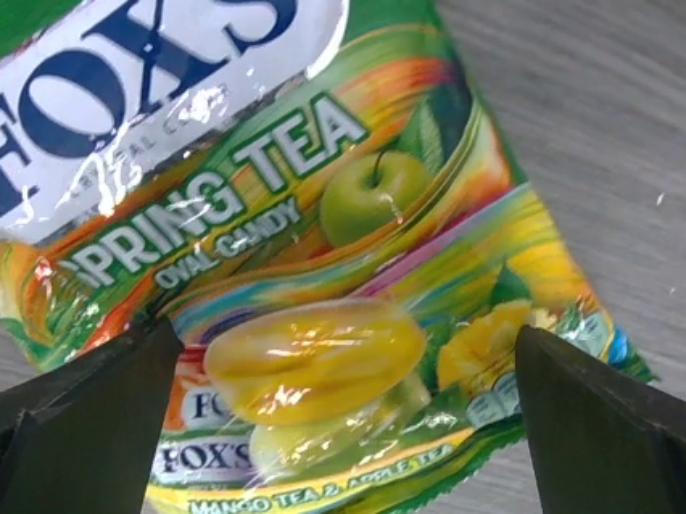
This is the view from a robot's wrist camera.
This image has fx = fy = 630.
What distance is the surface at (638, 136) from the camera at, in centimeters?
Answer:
Its depth is about 16.3 centimeters.
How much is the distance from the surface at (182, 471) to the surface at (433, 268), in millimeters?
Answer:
Estimated: 75 millimeters.
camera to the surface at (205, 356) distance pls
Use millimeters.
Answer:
Its depth is about 138 millimeters.
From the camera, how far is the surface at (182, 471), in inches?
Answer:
It's about 5.8 inches away.
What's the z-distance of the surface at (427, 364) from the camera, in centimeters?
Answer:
About 14.1 centimeters from the camera.
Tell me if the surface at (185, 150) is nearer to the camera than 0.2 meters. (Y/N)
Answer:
Y
